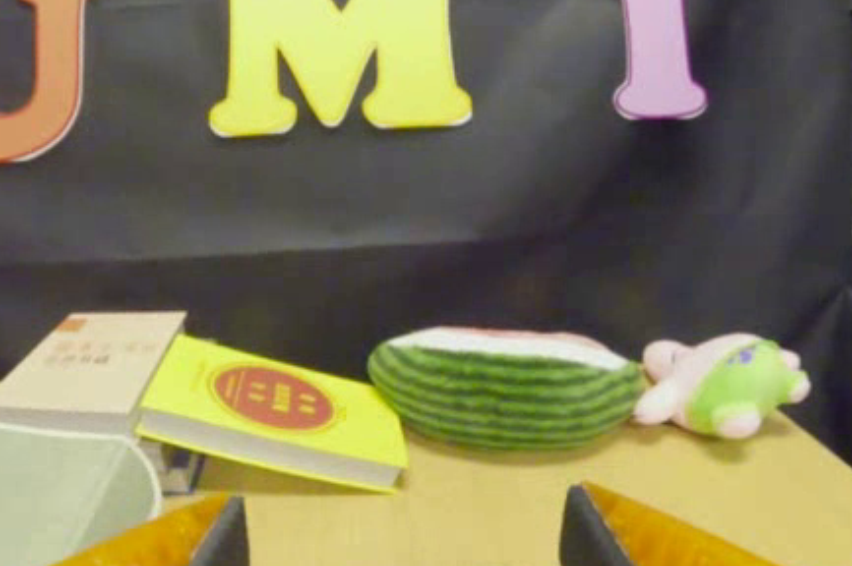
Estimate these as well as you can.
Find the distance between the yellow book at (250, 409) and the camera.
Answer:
Close to 0.593 m.
